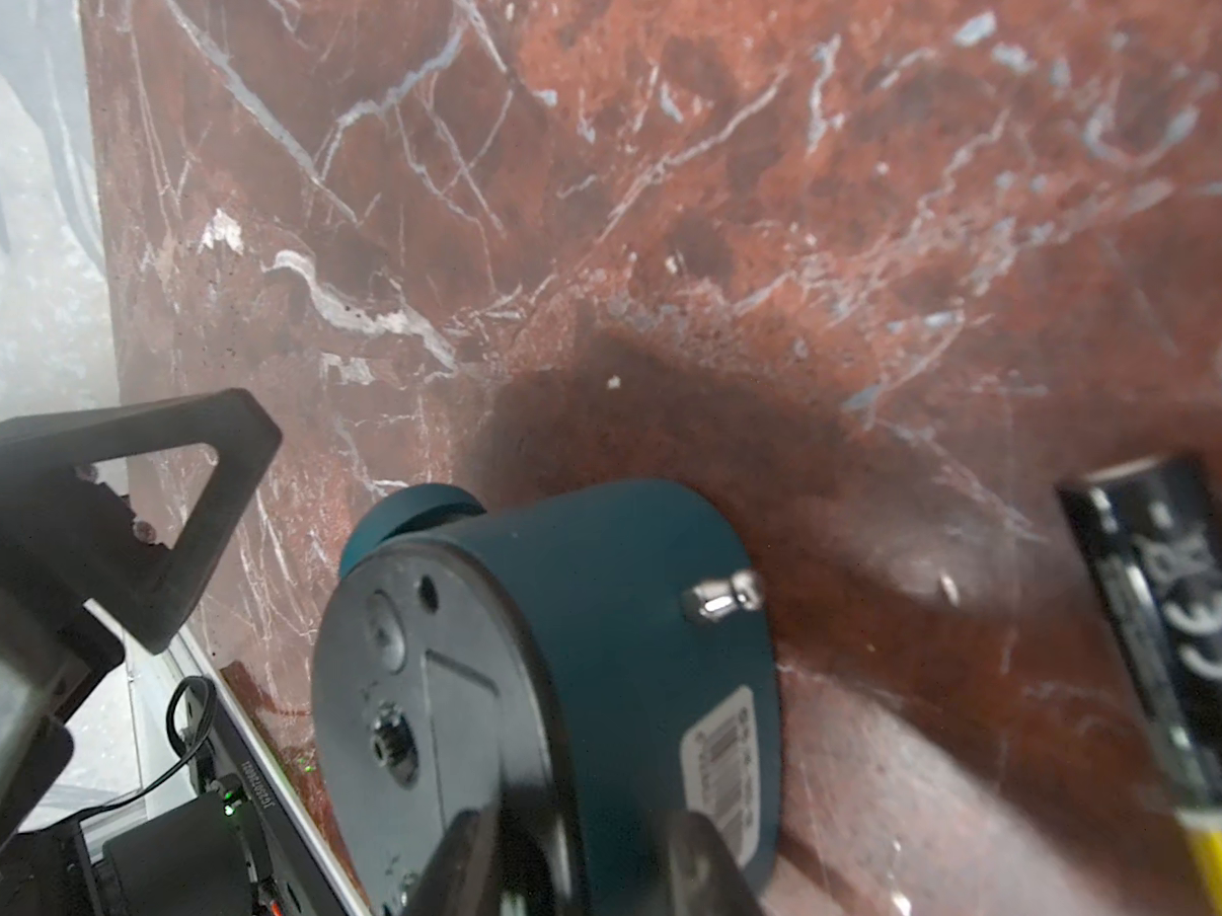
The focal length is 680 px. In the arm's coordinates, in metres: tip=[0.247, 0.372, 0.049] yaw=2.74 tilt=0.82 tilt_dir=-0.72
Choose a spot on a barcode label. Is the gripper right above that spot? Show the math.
Barcode label: at (723, 761)
Where the gripper would land: (582, 837)
Gap right in the picture: about 0.007 m
Gap up in the picture: about 0.003 m
Picture right, in the arm's axes = (cos(yaw), sin(yaw)) = (cos(2.74), sin(2.74)) = (-0.920, 0.391)
Picture up, in the arm's axes = (-sin(yaw), cos(yaw)) = (-0.391, -0.920)
Move = gap right * picture right + gap up * picture up = 0.007 * (-0.920, 0.391) + 0.003 * (-0.391, -0.920) = (-0.008, 0.000) m
New position = tip + move = (0.247, 0.372) + (-0.008, 0.000) = (0.239, 0.372) m
Distance to move = sqrt((-0.008)^2 + 0.000^2) = 0.008 m
Lined up (within 0.02 m)? 0.008 < 0.02, so yes
